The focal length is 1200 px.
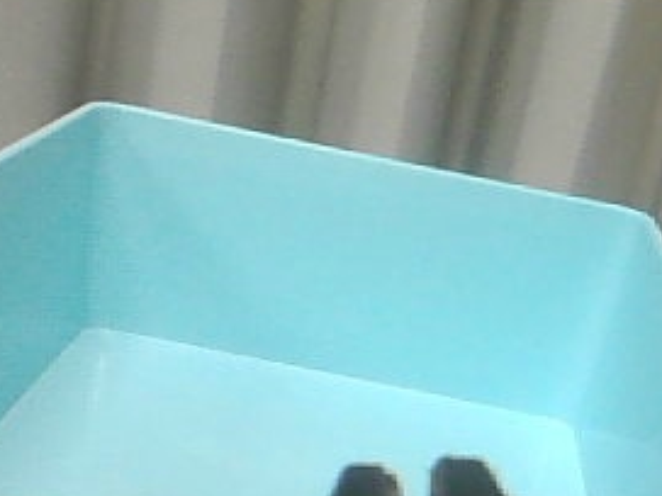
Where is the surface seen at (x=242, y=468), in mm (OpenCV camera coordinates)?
(-32, 81, 443)

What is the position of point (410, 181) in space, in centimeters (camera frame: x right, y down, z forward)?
(3.4, -2.8, 50.7)

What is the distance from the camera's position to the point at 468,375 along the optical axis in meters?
0.529

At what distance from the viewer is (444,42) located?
66.8 cm

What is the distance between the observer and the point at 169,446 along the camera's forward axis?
44.9cm

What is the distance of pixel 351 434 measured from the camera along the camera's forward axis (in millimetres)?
484

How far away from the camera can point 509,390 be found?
20.85 inches

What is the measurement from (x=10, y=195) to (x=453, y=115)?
0.335 m

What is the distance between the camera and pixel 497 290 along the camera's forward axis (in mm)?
517

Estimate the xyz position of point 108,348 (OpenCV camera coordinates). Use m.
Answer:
(-0.094, 0.043, 0.517)

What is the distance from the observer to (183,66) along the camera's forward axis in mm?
679

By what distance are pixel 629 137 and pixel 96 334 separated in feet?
1.098

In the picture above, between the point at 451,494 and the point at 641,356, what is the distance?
350mm

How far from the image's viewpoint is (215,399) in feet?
1.616

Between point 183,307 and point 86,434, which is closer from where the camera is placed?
point 86,434

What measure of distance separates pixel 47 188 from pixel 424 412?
183 mm

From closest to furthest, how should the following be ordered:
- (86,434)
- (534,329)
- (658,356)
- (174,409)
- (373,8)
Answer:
(658,356), (86,434), (174,409), (534,329), (373,8)

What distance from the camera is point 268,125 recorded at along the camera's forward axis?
71.0 centimetres

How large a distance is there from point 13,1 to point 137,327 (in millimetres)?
224

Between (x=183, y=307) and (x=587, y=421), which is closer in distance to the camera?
(x=587, y=421)

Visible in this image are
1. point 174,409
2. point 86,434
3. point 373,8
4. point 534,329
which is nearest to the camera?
point 86,434

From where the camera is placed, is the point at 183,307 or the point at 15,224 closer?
the point at 15,224

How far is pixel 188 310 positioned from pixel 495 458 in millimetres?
150
